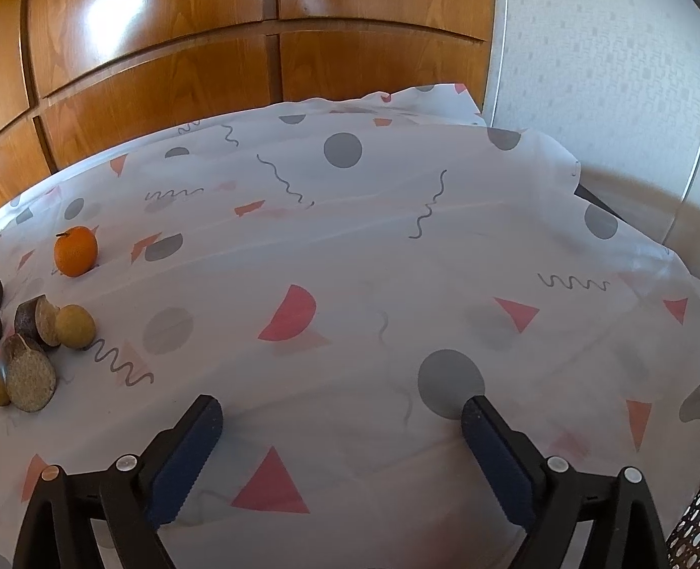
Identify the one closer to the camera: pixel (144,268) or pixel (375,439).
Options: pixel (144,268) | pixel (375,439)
pixel (375,439)
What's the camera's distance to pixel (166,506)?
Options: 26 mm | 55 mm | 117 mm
55 mm
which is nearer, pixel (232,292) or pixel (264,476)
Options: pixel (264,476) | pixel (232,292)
pixel (264,476)
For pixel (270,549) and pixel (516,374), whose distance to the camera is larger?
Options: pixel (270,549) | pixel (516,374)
pixel (516,374)
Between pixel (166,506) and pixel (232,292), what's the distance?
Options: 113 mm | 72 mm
113 mm
